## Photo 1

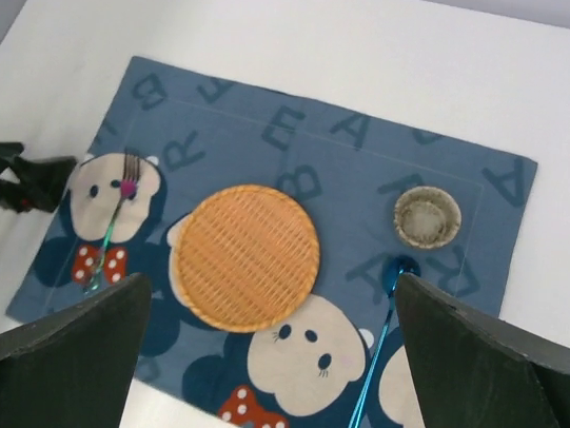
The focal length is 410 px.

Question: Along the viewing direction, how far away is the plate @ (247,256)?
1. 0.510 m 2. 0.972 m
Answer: 1

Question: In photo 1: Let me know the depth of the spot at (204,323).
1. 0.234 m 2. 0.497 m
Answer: 2

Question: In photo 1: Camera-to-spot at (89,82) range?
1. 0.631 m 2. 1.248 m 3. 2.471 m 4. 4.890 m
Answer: 1

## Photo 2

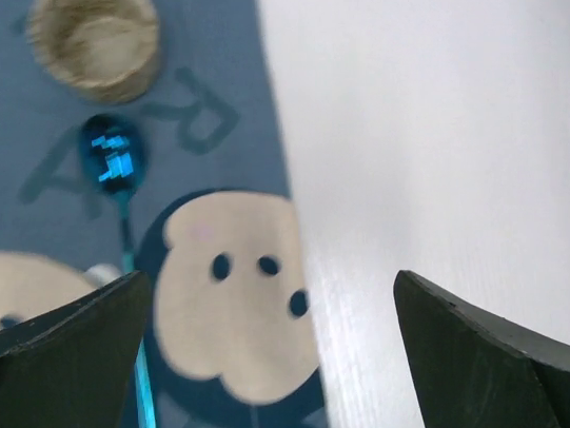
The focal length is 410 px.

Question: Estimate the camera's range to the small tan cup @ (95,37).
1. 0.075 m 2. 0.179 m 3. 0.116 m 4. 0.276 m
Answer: 4

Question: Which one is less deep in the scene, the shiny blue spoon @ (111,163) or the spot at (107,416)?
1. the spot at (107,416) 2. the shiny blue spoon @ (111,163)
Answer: 1

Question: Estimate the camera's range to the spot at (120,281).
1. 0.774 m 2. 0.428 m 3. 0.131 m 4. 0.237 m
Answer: 3

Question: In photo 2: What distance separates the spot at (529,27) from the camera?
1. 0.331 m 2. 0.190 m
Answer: 1

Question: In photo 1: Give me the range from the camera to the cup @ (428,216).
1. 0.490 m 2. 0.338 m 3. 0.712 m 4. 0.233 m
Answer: 1

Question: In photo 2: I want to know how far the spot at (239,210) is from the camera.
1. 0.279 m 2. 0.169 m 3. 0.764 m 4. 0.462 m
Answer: 1

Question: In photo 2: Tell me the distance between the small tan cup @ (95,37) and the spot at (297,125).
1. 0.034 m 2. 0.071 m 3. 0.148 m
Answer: 3

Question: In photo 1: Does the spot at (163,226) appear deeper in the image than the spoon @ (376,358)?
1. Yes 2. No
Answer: 1

